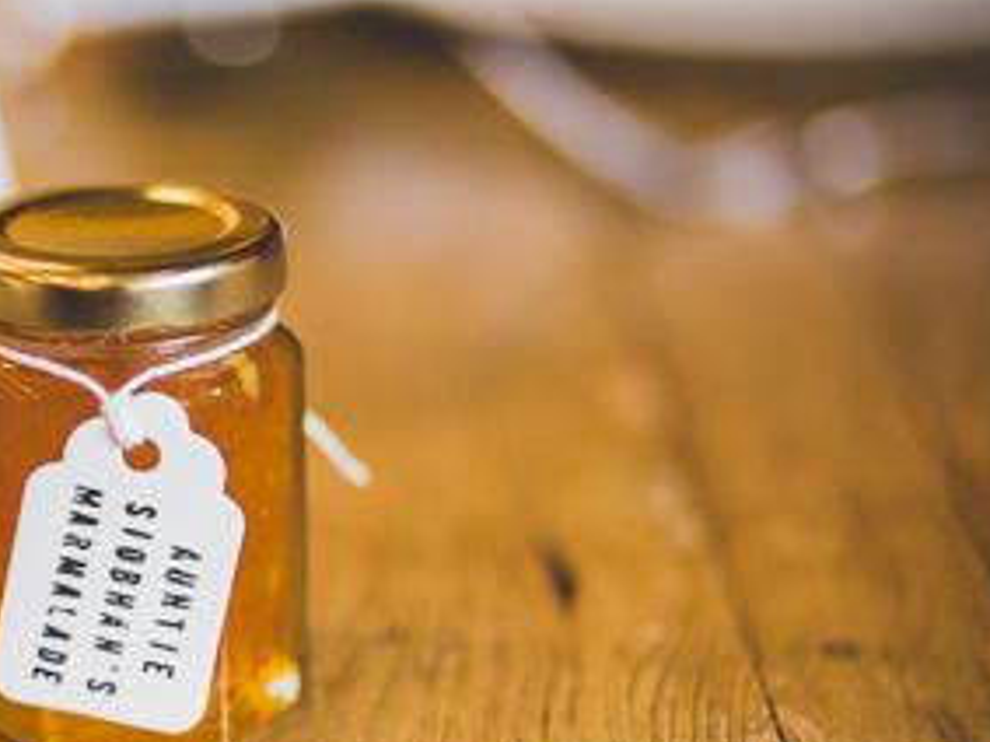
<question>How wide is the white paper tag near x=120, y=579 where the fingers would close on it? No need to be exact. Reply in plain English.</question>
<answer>The estimated width of the white paper tag near x=120, y=579 is 3 cm.</answer>
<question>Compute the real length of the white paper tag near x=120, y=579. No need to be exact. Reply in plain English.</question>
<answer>The span of the white paper tag near x=120, y=579 along its longest direction is 4 cm.</answer>
